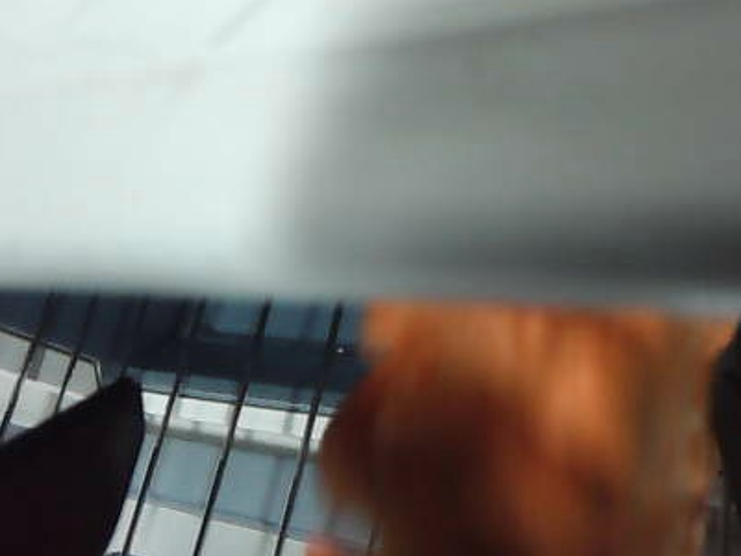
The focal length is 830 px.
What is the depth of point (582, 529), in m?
0.102
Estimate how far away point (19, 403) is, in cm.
27.4
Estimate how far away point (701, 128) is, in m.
0.044
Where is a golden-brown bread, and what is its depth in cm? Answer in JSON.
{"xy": [527, 449], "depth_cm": 10.4}
